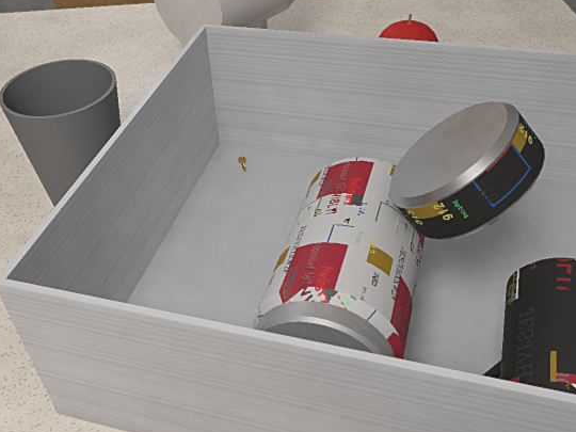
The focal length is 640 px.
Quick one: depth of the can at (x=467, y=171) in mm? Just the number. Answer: 337
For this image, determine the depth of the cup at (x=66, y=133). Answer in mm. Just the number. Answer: 454
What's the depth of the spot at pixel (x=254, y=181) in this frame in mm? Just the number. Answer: 557
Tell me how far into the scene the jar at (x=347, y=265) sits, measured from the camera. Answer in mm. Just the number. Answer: 347
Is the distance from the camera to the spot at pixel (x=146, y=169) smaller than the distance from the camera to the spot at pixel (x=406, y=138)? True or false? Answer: true
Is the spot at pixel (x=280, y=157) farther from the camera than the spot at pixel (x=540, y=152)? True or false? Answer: true
